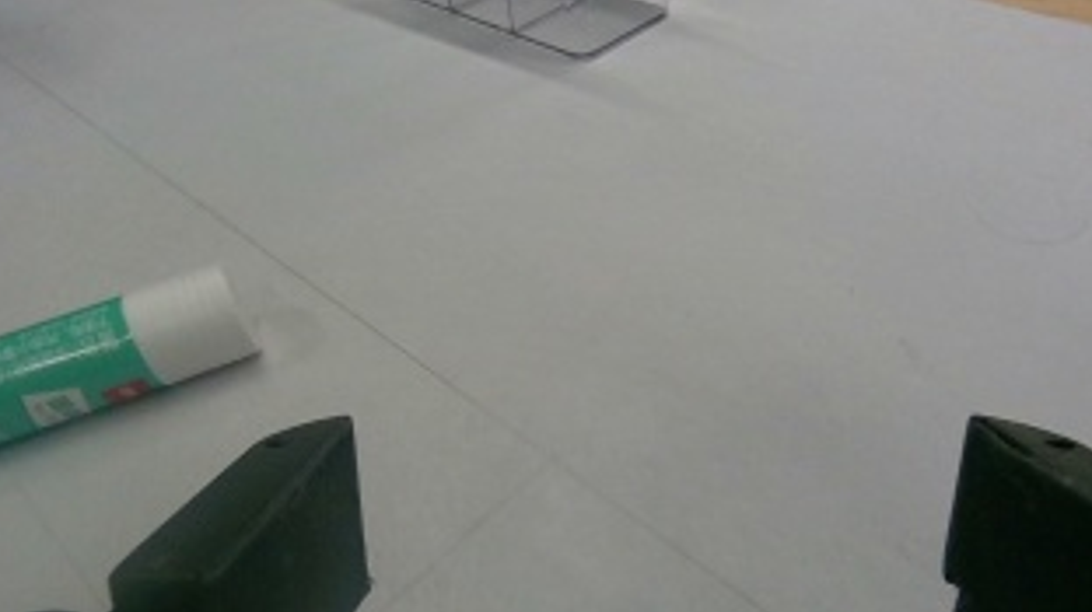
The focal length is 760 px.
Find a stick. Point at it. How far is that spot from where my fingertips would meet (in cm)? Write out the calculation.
Where the fingertips would meet: pixel (647, 459), depth: about 11.2 cm
Stick: pixel (40, 375), depth: about 18.3 cm
Forward = object depth - fingertip depth = 18.3 - 11.2 = 7.1 cm
Right of the fingertips: about -14.1 cm
Down from the fingertips: about -1.6 cm
Total distance = sqrt(forward^2 + right^2 + down^2) = sqrt(7.1^2 + (-14.1)^2 + (-1.6)^2) = 15.9 cm
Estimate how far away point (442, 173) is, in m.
0.266
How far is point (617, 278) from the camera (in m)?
0.224
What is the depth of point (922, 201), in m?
0.237
